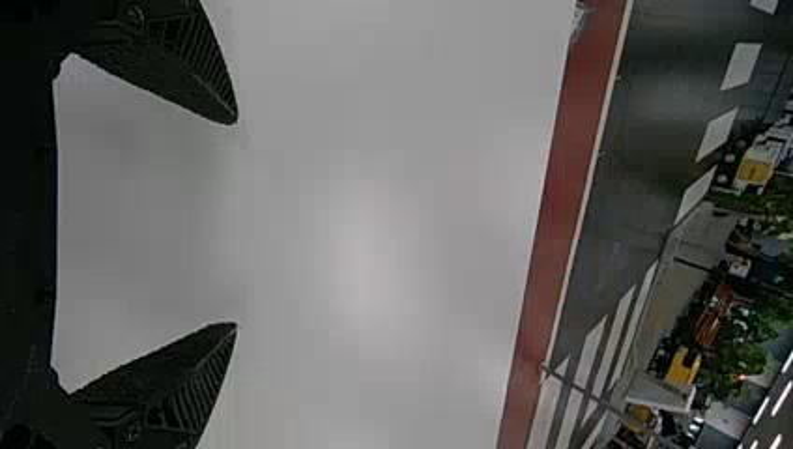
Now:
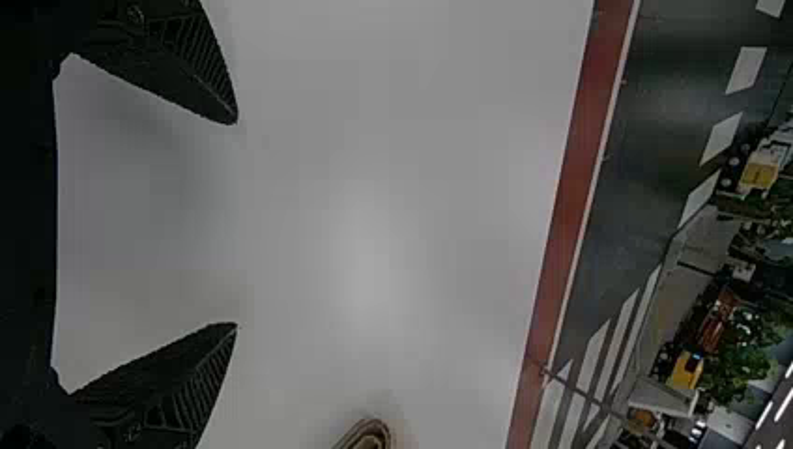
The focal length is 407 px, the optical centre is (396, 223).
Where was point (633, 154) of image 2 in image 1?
[628, 150]
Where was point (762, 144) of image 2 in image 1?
[757, 141]
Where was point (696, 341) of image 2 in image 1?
[693, 337]
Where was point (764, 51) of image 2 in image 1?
[758, 47]
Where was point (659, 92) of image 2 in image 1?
[654, 88]
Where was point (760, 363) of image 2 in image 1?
[756, 359]
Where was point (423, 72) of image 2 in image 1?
[404, 55]
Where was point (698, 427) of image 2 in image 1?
[696, 423]
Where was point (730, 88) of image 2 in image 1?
[725, 85]
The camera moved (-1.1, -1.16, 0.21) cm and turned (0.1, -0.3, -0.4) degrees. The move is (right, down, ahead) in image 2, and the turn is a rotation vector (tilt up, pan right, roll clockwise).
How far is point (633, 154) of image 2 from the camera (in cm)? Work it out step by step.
Match in image 1: (628, 150)
Lens distortion: small
Corrected for the turn = (628, 150) rotated by (-0.1, 0.3, 0.4) degrees = (631, 152)
Parallax in x = 631 - 633 = -2 px, too small to triangulate
Depth ≈ 319.2 cm
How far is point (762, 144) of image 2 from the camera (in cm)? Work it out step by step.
Match in image 1: (757, 141)
Lens distortion: small
Corrected for the turn = (757, 141) rotated by (-0.1, 0.3, 0.4) degrees = (761, 144)
Parallax in x = 761 - 762 = -1 px, too small to triangulate
Depth ≈ 717.3 cm
